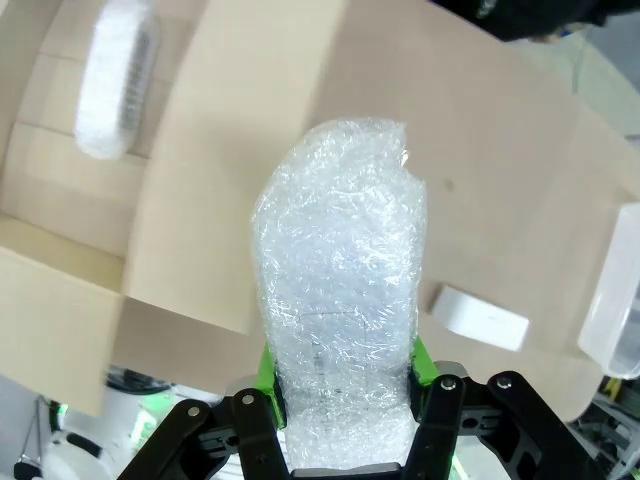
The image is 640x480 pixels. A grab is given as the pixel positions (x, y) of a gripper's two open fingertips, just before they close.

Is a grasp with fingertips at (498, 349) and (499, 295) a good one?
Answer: Yes

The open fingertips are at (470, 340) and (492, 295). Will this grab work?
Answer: Yes

